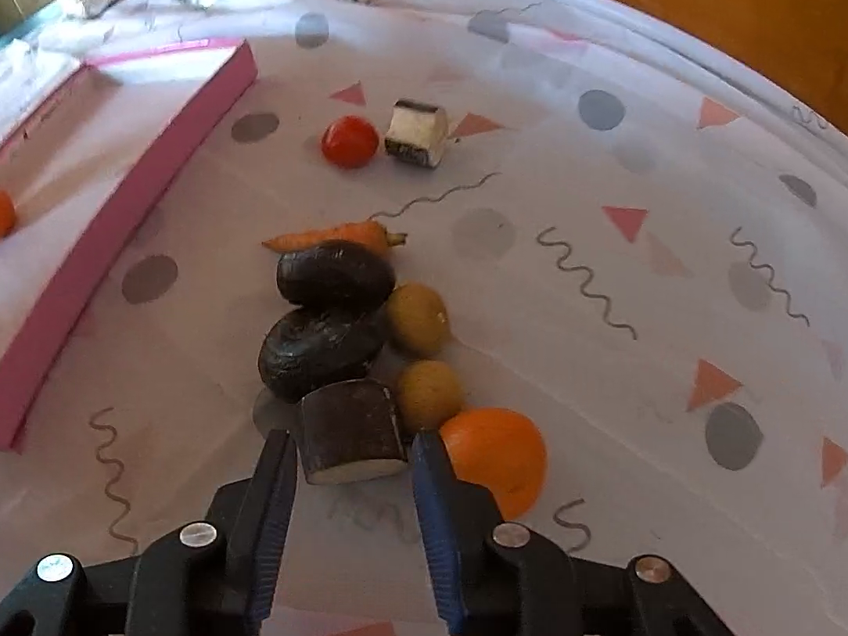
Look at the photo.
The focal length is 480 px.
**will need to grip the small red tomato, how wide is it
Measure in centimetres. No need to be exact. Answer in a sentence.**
That'd be about 3 cm.

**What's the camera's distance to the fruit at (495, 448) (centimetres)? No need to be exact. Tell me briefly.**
Approximately 14 cm.

